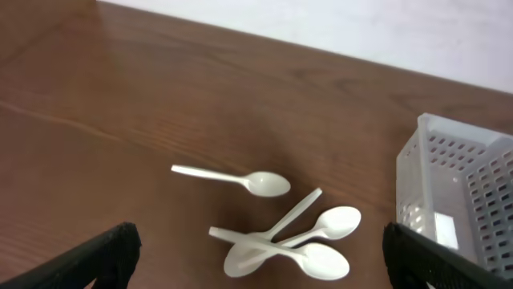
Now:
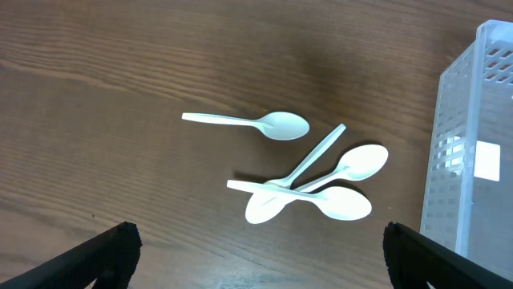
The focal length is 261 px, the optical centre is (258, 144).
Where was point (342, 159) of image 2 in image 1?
[320, 218]
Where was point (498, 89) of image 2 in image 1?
[442, 172]
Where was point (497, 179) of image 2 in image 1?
[456, 246]
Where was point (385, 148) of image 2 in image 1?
[358, 211]
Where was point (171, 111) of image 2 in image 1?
[161, 162]
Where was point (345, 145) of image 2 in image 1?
[322, 207]
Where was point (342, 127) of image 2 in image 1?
[319, 190]
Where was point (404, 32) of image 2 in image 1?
[364, 123]
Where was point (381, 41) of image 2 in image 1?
[347, 127]
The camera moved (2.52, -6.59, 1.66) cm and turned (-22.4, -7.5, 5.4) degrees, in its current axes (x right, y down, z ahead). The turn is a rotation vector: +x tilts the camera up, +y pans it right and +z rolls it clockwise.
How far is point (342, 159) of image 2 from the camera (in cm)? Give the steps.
Match in image 1: (320, 218)
Lens distortion: small
With the camera's turn undone = (320, 218) rotated by (22.4, 7.5, -5.4) degrees = (357, 107)
Shift in y = 107 - 159 = -52 px
Pixels from centre = 107 - 144 = -37 px
Depth = (focal length * move down - pixels from centre * move ahead) / shift = (261 * (-6.59) - (-37) * 1.66) / (-52) = (-1719.99 - (-61.42)) / (-52) = -1658.57 / (-52) = 31.9 cm
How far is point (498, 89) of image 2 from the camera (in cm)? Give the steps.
Match in image 1: (442, 172)
Lens distortion: small
With the camera's turn undone = (442, 172) rotated by (22.4, 7.5, -5.4) degrees = (508, 42)
Shift in y = 42 - 89 = -47 px
Pixels from centre = 42 - 144 = -102 px
Depth = (focal length * move down - pixels from centre * move ahead) / shift = (261 * (-6.59) - (-102) * 1.66) / (-47) = (-1719.99 - (-169.32)) / (-47) = -1550.67 / (-47) = 33.0 cm
